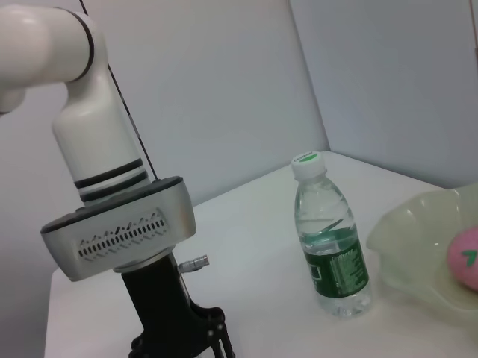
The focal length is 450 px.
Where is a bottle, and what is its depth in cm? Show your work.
Position in the image: (331, 253)
Edge pixels: (304, 153), (351, 316)
Size in the image = sqrt((351 - 304)^2 + (316 - 153)^2) = 170 px
Actual size ≈ 18.4 cm
Distance = focal length * actual size / size in the image = 450 * 18.4 / 170 = 48.7 cm
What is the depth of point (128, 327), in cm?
59.6
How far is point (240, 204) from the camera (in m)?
0.85
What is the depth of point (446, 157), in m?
0.66
